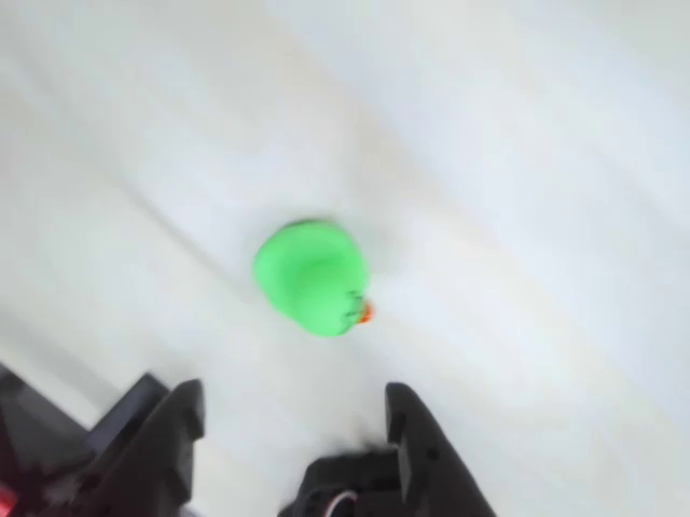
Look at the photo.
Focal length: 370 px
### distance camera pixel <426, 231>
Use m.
About 0.194 m

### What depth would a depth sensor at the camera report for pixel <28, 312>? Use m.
About 0.227 m

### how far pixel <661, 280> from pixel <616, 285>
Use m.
About 0.021 m

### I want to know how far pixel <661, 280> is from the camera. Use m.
About 0.186 m

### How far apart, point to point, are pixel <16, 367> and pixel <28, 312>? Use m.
About 0.036 m

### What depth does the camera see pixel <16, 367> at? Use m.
About 0.230 m

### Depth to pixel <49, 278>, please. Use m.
About 0.224 m

